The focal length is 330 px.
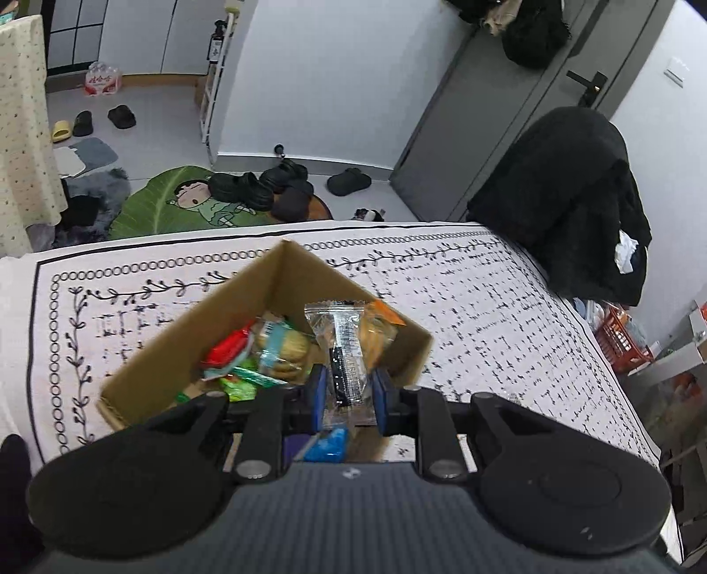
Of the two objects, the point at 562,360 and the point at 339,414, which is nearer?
the point at 339,414

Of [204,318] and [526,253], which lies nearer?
[204,318]

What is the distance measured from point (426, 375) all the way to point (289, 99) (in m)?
1.138

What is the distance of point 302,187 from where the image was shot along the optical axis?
1.191 meters

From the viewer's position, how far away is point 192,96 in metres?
1.536

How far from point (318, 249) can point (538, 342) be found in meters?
0.353

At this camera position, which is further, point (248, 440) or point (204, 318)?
point (204, 318)

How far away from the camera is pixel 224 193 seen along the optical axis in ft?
3.337

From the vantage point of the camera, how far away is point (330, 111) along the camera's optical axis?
1179 mm

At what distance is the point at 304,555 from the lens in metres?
0.038

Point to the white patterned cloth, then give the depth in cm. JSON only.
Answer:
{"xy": [486, 318], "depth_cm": 43.2}

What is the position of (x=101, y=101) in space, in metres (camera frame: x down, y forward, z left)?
(-1.103, 1.219, 1.416)

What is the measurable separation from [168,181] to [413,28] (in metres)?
1.110

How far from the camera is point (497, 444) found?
67 millimetres

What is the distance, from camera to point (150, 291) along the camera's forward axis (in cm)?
28.2

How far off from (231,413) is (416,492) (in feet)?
0.193

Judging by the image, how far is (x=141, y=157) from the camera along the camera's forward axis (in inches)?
41.38

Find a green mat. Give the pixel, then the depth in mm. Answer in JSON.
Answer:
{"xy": [176, 203], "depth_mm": 961}

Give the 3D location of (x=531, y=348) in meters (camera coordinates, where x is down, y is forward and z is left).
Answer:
(0.079, 0.426, -0.267)

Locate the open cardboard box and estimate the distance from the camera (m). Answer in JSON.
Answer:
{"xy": [185, 335], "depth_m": 0.194}
